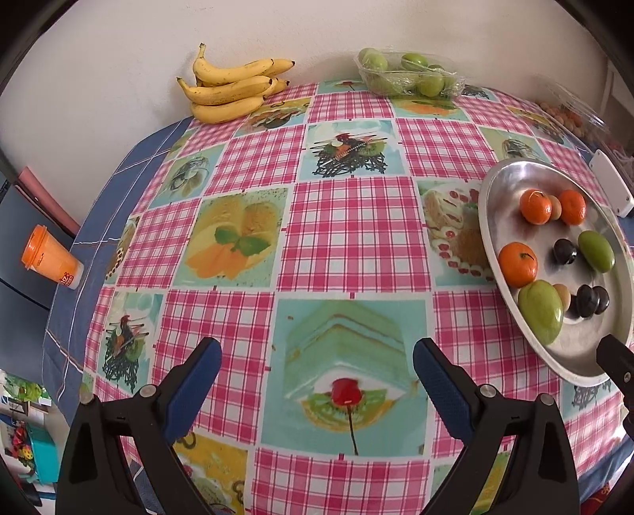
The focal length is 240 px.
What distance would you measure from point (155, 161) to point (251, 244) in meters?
0.37

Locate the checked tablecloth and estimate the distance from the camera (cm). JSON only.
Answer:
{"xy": [356, 237], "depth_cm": 20.4}

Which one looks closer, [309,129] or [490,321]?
[490,321]

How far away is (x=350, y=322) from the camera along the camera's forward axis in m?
0.17

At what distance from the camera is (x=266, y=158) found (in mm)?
280

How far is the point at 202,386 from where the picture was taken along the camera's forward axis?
8.5 cm

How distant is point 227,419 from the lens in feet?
0.50

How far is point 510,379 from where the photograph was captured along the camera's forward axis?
12.3 cm

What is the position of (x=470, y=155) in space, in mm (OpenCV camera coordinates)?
(184, -140, 223)

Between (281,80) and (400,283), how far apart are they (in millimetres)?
453

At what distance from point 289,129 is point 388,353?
12.22 inches

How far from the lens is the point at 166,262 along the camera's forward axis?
0.789 ft

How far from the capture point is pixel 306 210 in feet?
0.75

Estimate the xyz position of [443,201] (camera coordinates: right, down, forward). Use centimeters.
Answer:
(12.1, -6.7, 20.1)

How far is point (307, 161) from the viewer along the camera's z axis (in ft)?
0.86

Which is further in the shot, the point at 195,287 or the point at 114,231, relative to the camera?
the point at 114,231

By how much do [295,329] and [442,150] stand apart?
253mm

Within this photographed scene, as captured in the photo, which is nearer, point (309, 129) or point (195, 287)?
point (195, 287)
